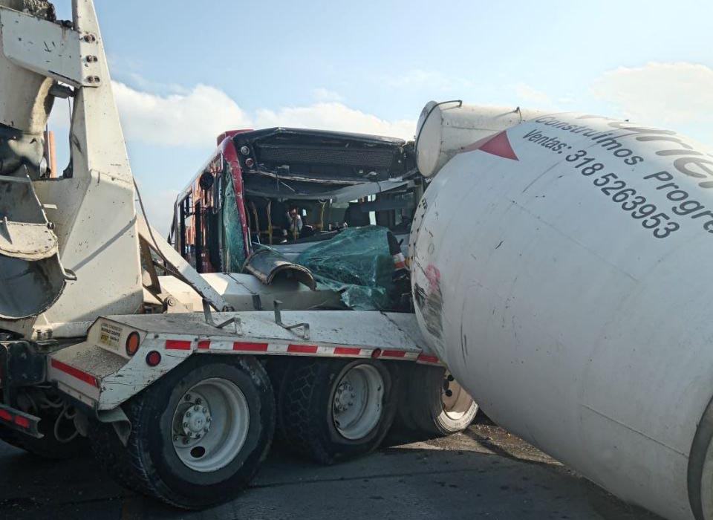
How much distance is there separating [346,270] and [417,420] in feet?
5.55

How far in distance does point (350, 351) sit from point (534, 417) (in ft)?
5.69

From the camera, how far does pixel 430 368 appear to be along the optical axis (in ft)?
19.1

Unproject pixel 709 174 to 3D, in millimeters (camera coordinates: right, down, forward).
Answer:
(1887, -458, 3525)

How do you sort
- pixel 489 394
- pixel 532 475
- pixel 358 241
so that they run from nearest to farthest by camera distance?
pixel 489 394
pixel 532 475
pixel 358 241

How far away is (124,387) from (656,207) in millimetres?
3237

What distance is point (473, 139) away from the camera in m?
5.67

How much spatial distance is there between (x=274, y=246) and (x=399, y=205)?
1.70 meters

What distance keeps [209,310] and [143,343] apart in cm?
67

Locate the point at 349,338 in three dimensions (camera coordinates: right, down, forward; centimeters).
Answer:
(-6, 62, 524)

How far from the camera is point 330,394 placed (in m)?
5.25

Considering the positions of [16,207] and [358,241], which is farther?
[358,241]

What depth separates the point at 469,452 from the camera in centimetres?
578

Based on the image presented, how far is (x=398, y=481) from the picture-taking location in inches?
197

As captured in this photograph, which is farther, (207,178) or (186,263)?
(207,178)

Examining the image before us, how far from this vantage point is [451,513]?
14.3ft

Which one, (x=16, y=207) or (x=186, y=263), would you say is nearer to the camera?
(x=16, y=207)

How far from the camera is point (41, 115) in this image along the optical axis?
4.90 m

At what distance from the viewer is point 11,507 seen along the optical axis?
4.56 m

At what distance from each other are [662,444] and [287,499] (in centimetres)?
262

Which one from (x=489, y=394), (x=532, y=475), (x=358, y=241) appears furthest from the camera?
(x=358, y=241)

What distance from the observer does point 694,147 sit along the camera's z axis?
12.9ft

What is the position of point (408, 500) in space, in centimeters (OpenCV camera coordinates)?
(36, 168, 461)
